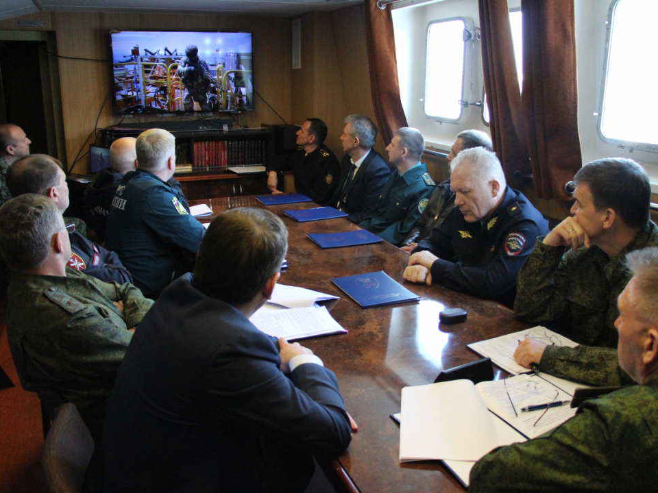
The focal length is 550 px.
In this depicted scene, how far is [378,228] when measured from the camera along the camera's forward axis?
3910mm

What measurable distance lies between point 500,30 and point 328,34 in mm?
2573

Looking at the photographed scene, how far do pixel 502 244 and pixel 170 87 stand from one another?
164 inches

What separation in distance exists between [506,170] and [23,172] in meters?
2.51

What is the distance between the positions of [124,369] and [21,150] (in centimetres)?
348

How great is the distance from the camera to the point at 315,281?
2.37 m

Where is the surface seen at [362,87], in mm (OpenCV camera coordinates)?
(317, -1478, 5106)

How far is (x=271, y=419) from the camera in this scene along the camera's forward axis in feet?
4.05

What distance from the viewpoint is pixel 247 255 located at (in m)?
1.27

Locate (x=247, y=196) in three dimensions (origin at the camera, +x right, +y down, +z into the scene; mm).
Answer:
(-610, -374, 4132)

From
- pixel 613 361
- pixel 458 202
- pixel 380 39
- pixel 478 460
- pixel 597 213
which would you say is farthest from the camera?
pixel 380 39

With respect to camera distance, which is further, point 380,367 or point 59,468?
point 380,367

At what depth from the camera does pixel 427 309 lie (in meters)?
2.08

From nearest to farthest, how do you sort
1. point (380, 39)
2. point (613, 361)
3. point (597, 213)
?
point (613, 361)
point (597, 213)
point (380, 39)

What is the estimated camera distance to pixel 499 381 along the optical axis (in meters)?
1.55

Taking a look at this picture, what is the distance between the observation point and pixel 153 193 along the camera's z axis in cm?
272

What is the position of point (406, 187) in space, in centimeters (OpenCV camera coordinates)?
(54, -41, 384)

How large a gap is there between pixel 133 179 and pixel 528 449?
7.69ft

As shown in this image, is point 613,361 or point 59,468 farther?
point 613,361

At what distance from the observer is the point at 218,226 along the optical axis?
1304 millimetres

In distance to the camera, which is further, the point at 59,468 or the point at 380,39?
the point at 380,39

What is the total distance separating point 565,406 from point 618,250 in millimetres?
690

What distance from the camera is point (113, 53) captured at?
5.26 metres
